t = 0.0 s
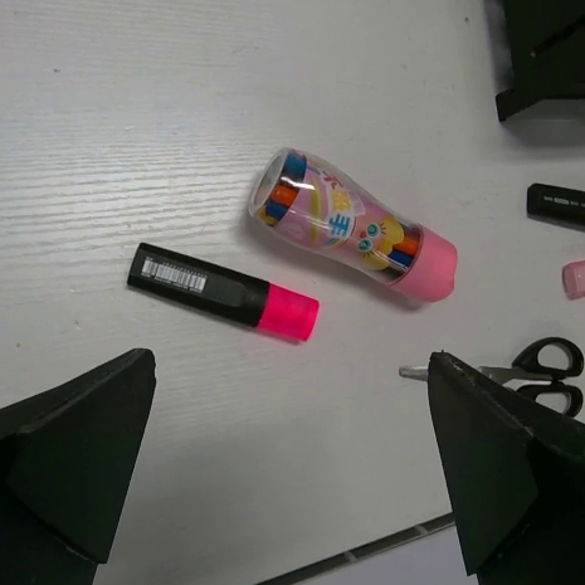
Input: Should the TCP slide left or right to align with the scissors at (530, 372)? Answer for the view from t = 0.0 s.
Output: right
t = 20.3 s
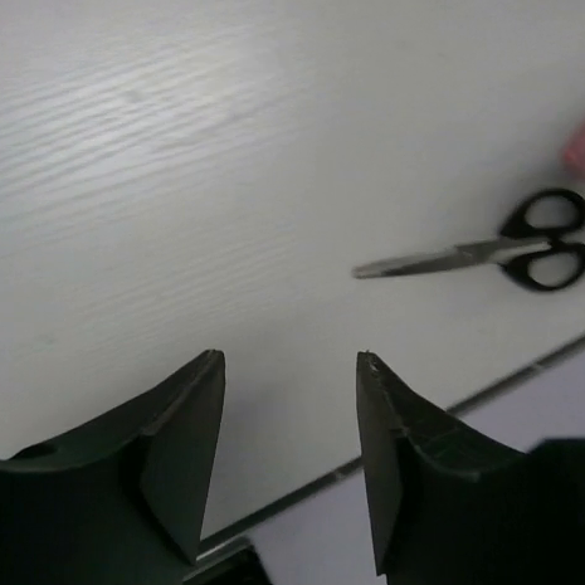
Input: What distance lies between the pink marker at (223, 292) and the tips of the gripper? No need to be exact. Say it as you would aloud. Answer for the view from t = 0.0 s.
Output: twelve centimetres
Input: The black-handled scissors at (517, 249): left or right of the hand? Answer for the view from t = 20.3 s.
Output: right
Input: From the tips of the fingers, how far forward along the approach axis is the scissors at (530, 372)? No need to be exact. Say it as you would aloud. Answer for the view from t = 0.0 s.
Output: eleven centimetres
